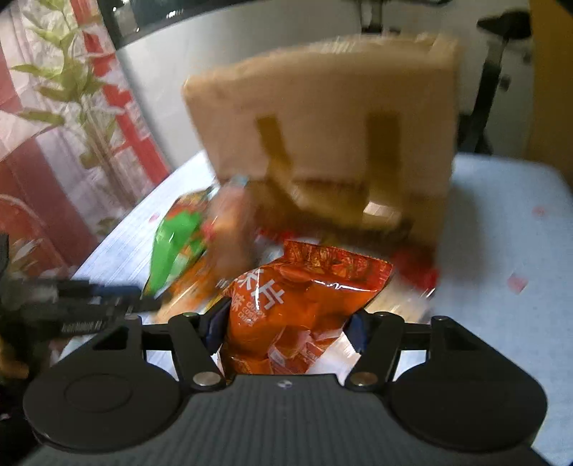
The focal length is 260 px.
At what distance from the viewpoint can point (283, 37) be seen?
1.08 metres

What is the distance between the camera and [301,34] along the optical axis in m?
1.10

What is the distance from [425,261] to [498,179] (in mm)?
256

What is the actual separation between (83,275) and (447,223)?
2.083ft

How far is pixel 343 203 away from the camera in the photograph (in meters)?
0.26

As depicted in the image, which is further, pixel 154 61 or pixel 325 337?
pixel 154 61

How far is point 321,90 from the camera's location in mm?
189

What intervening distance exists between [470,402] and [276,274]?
95 mm

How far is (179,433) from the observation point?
0.04 metres

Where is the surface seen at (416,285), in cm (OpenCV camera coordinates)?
(13.3, 5.1, 24.6)

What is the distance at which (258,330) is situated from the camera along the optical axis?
105mm

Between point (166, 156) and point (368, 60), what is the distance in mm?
1190

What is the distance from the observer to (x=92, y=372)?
4.7 centimetres

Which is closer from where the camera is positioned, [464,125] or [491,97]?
[491,97]

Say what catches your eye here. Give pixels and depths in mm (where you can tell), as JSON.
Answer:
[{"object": "cardboard box", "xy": [322, 128], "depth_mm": 215}, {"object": "plant", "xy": [73, 79]}, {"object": "orange chip bag", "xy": [301, 308], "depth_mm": 111}]

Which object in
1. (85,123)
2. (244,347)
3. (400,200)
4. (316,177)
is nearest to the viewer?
(244,347)

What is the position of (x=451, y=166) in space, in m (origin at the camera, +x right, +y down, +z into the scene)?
(0.131, -0.055, 0.177)

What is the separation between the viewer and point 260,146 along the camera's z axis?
263 mm
